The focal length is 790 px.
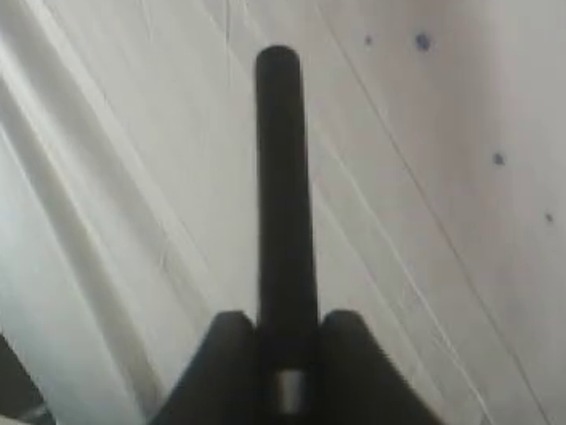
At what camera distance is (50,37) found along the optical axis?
88.8cm

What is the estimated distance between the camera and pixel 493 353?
21.40 inches

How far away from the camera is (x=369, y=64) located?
0.49m

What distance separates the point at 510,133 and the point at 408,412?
1.197ft

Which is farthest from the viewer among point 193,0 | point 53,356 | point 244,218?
point 53,356

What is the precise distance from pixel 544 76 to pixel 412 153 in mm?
122

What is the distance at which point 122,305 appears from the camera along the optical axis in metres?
1.20

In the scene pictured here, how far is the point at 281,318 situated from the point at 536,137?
0.34 metres

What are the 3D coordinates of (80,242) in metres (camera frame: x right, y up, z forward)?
(-0.311, -0.046, 1.218)

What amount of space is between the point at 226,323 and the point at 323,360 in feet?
0.05

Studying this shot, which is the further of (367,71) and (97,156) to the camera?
(97,156)

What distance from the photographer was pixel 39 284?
5.248 ft

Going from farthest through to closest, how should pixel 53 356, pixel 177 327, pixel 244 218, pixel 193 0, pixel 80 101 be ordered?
pixel 53 356 > pixel 177 327 > pixel 80 101 > pixel 244 218 > pixel 193 0

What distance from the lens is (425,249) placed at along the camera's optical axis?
541 millimetres

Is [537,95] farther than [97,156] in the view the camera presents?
No

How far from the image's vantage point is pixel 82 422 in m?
1.96

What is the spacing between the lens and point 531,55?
39.2cm

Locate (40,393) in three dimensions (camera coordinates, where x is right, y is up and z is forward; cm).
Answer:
(-70.2, -52.3, 233.1)

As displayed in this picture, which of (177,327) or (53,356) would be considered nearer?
(177,327)

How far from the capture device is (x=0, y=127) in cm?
124.8

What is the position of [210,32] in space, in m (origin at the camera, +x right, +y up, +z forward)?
(-0.057, 0.141, 0.612)

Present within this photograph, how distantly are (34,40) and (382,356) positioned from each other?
0.92 meters

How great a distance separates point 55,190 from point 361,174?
746 mm
